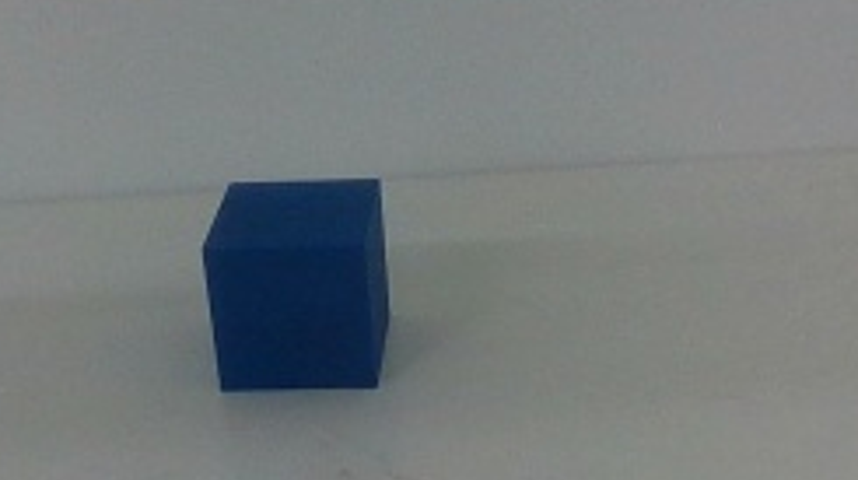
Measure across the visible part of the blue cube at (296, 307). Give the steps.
Real size ≈ 6.7 cm
Edges: (292, 185), (300, 388)
Apparent size = sqrt((300 - 292)^2 + (388 - 185)^2) = 203 px
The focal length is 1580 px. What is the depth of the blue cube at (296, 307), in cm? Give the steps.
Distance from the camera = focal length * real size / apparent size = 1580 * 6.7 / 203 = 52.1 cm
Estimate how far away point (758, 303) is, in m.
0.530
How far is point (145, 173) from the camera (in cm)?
66.2
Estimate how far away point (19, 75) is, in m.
0.643
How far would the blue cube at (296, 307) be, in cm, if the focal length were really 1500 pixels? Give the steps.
Distance from the camera = focal length * real size / apparent size = 1500 * 6.7 / 203 = 49.5 cm
